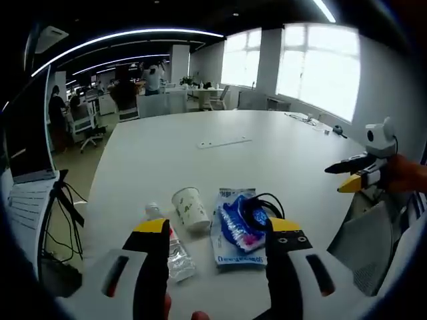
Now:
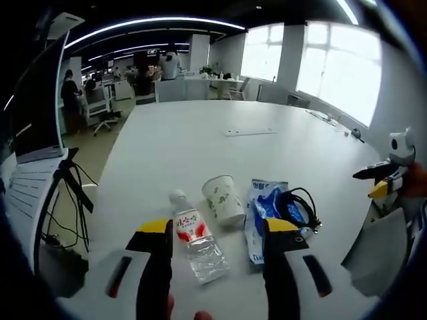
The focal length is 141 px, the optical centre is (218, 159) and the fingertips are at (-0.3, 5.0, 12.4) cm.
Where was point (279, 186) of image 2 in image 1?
[244, 193]
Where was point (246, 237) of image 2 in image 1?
[212, 241]
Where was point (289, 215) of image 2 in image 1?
[254, 220]
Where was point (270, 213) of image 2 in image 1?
[235, 219]
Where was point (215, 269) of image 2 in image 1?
[182, 269]
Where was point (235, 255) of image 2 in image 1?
[203, 257]
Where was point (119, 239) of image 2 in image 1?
[109, 246]
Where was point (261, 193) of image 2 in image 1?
[226, 200]
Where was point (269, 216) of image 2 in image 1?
[235, 222]
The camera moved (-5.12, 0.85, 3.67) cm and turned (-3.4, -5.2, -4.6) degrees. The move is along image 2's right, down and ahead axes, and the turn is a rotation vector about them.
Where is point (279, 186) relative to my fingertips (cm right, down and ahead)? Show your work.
Same point in image 1: (244, 193)
Lens distortion: too large to triangulate
Depth ≈ 27.9 cm
Right of the camera ≈ 13.3 cm
Down from the camera ≈ 5.8 cm
Offset = (right, down, depth) - fingertips = (13.3, 5.8, 27.9) - (-0.3, 5.0, 12.4) = (13.6, 0.8, 15.5) cm
Is that point where the fingertips would close? no
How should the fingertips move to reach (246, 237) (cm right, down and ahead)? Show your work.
Same point in image 1: (212, 241)
Lens distortion: too large to triangulate
Depth ≈ 21.9 cm
Right of the camera ≈ 5.1 cm
Down from the camera ≈ 13.9 cm
Offset = (right, down, depth) - fingertips = (5.1, 13.9, 21.9) - (-0.3, 5.0, 12.4) = (5.4, 8.9, 9.5) cm
Is that point where the fingertips would close? no
